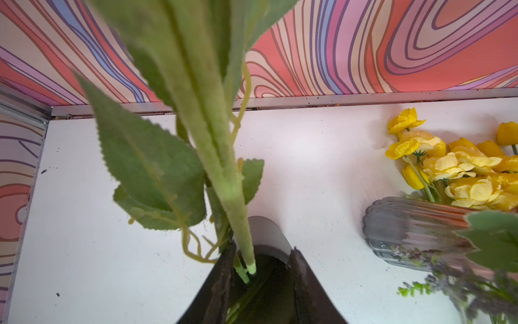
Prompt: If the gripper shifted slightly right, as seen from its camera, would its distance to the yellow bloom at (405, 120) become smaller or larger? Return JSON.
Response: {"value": "smaller"}

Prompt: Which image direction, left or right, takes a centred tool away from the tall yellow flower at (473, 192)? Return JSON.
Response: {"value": "left"}

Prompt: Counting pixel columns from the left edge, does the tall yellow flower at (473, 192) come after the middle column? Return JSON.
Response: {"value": "yes"}

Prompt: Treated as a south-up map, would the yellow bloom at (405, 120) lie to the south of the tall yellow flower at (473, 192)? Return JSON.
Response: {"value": "yes"}

